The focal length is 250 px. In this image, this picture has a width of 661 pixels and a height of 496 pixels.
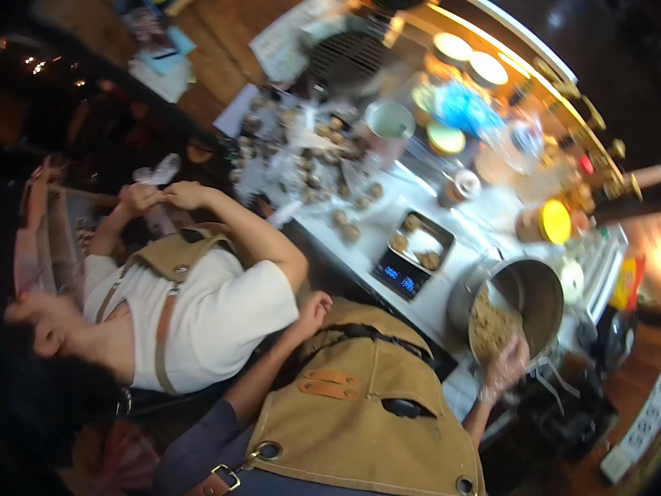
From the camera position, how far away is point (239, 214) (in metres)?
0.417

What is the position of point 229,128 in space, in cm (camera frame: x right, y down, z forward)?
(-28.3, -33.3, 61.1)

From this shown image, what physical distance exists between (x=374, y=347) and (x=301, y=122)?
1.550 feet

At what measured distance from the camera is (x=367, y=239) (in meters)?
0.612

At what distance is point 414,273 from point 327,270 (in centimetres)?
24.4

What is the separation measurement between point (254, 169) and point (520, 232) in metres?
0.730

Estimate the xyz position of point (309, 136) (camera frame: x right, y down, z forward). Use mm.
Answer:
(-47, -243, 514)

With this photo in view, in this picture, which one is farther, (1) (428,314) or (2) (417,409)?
(1) (428,314)

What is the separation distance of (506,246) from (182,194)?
2.497ft

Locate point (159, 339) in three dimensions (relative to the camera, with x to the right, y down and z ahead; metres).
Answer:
(-0.235, 0.125, 0.273)

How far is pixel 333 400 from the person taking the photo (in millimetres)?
245

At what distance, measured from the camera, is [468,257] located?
578mm

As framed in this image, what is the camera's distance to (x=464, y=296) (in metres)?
0.487

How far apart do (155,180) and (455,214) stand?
27.06 inches

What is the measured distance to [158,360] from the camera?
0.259 metres

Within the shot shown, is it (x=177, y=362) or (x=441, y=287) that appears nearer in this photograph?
(x=177, y=362)

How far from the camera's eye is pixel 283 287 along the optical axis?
0.390 m

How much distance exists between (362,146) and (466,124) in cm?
24.9

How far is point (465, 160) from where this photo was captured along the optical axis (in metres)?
0.521

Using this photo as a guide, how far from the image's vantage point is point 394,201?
53.2 centimetres
